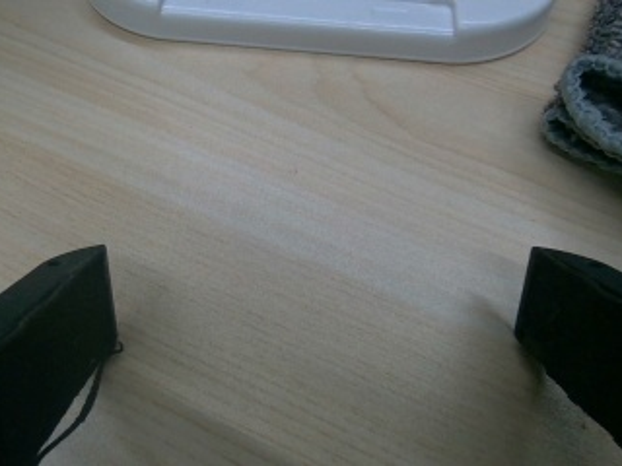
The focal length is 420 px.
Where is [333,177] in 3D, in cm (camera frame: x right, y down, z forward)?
(0.6, -1.5, 11.8)

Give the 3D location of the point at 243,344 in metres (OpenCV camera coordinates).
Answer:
(-0.015, 0.026, 0.096)

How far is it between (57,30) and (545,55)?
6.53 inches

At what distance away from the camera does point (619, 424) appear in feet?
0.230

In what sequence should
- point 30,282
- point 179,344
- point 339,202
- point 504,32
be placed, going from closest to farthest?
point 30,282, point 179,344, point 339,202, point 504,32

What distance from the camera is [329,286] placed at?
0.103m

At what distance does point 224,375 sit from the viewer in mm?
92

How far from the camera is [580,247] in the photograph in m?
0.113

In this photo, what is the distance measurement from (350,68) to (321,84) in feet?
0.040

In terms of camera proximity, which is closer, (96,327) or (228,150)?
(96,327)

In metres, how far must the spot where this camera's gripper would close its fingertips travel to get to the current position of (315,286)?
0.011

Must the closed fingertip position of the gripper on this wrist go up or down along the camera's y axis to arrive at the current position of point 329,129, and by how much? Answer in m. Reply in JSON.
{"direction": "up", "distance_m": 0.039}

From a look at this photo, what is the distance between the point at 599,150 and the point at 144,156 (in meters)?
0.118

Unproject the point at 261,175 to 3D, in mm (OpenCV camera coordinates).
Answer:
(-14, -16, 117)

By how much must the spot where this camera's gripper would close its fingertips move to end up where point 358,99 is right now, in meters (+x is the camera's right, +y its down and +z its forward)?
(0.015, -0.050, 0.019)

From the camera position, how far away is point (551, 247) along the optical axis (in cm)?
11.2

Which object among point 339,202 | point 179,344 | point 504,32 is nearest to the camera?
point 179,344

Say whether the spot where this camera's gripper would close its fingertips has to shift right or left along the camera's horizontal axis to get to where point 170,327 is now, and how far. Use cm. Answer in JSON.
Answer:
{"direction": "left", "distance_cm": 3.3}

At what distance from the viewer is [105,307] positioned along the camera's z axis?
0.245 feet

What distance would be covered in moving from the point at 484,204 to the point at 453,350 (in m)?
0.041

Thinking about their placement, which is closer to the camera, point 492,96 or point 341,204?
point 341,204

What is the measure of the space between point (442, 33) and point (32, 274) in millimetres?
129

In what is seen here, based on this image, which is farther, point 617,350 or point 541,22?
point 541,22

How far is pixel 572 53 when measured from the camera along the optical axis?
14.7 centimetres

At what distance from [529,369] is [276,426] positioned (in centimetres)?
5.8

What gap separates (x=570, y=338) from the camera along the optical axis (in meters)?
0.078

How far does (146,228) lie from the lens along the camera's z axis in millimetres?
107
